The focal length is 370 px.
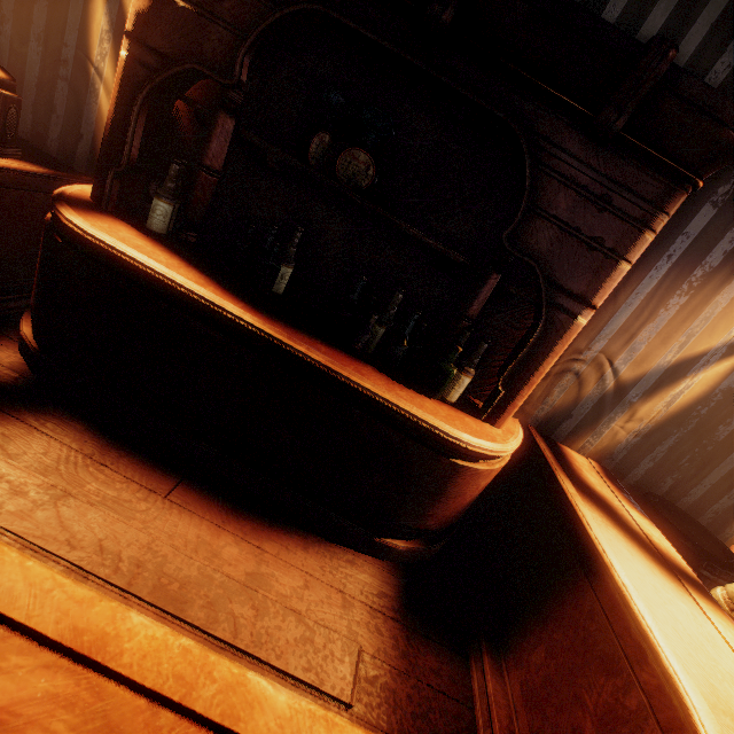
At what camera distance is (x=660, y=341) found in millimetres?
2459

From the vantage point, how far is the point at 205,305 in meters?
1.94

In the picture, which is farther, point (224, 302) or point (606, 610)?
point (224, 302)

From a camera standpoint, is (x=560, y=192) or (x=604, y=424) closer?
(x=560, y=192)

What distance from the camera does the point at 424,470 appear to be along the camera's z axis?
81.2 inches

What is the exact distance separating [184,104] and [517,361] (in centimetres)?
265

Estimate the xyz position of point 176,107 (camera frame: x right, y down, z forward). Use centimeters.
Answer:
(-122, -166, 235)

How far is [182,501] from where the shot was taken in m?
1.96

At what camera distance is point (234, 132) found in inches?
92.7

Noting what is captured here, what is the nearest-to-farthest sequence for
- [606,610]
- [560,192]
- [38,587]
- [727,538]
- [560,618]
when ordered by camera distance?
1. [38,587]
2. [606,610]
3. [560,618]
4. [560,192]
5. [727,538]

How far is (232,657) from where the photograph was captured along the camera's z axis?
149 centimetres

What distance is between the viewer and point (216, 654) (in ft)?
2.08

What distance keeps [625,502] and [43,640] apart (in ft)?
9.28

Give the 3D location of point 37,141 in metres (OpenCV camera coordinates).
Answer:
(-2.34, -1.60, 2.60)

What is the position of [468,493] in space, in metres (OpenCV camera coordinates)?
(0.62, 0.78, 2.25)

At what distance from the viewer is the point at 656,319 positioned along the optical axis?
2.42 metres

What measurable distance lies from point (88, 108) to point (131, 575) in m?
2.93

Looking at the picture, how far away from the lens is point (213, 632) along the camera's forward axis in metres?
1.51

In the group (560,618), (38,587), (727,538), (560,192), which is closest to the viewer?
(38,587)

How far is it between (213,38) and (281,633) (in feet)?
9.63

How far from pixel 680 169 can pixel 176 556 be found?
9.95ft

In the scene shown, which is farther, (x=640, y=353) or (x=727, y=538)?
(x=727, y=538)

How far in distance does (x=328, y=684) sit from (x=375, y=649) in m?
0.33
